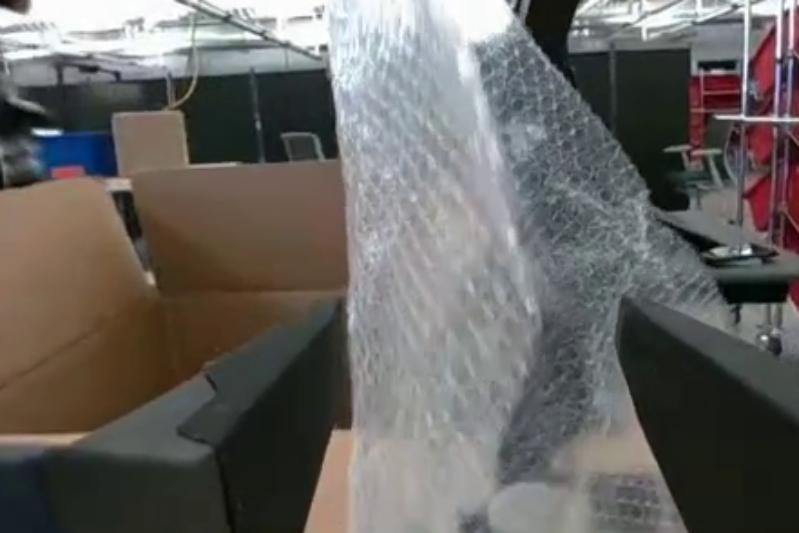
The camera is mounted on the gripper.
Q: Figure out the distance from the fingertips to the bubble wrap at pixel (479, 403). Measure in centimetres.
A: Around 2.8 cm
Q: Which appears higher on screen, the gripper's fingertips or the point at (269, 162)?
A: The point at (269, 162)
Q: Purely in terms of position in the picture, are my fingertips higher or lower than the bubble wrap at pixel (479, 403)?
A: Higher
